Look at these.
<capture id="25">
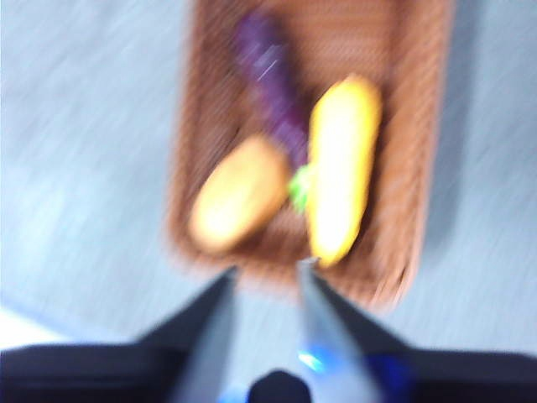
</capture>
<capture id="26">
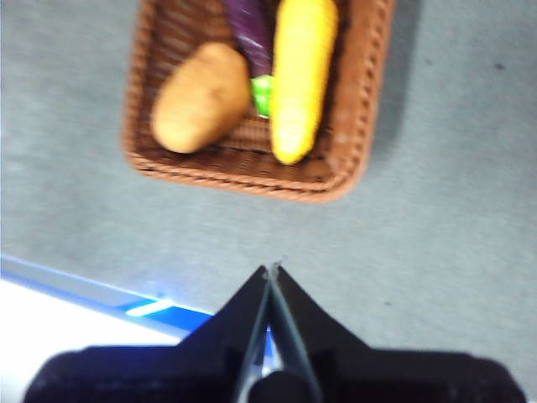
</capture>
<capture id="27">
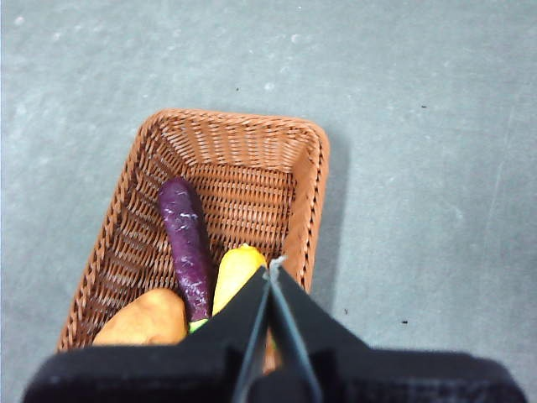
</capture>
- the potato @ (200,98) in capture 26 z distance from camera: 0.282 metres
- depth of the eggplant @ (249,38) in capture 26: 0.298 metres
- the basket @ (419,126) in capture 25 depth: 0.248 metres
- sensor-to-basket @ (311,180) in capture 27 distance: 0.343 metres
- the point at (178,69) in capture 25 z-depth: 0.399 metres
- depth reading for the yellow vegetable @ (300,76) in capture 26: 0.285 metres
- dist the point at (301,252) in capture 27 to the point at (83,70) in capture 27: 0.408 metres
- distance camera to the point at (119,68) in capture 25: 0.430 metres
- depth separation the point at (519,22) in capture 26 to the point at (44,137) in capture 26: 0.110 metres
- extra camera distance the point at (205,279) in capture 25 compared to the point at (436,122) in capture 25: 0.069 metres
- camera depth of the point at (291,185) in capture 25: 0.295 metres
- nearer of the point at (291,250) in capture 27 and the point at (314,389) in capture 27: the point at (314,389) in capture 27
